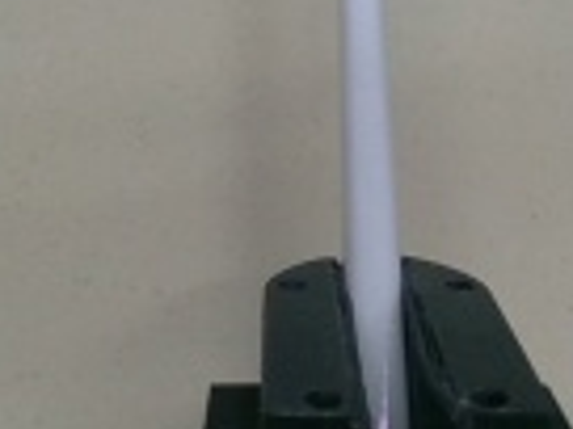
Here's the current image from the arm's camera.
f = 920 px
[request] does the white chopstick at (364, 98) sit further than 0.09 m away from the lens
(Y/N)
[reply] Y.
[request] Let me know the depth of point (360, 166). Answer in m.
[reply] 0.117
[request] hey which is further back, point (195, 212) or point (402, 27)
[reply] point (402, 27)
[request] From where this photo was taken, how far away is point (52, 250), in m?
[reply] 0.124
